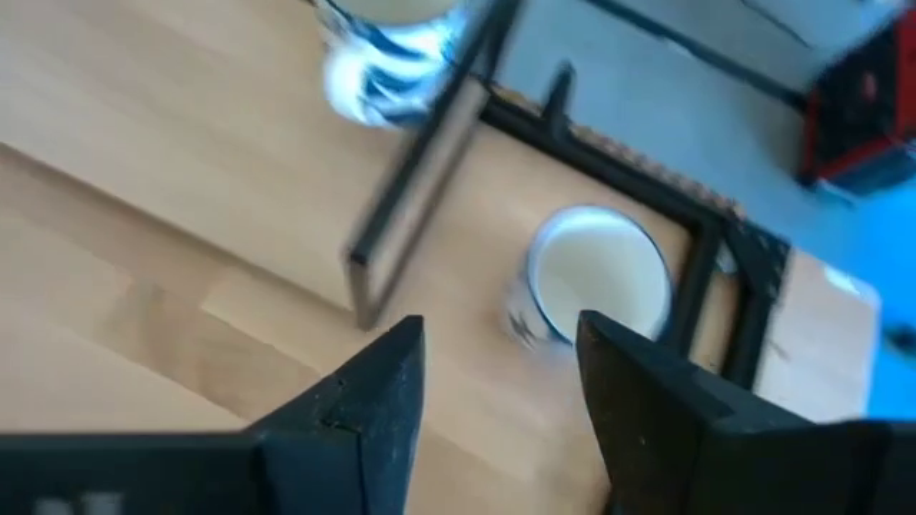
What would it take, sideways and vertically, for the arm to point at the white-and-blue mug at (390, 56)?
Left by 51 mm, up by 71 mm
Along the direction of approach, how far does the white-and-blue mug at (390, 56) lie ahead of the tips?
205 mm
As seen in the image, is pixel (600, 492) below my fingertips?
Yes
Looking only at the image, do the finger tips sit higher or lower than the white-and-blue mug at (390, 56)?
Lower
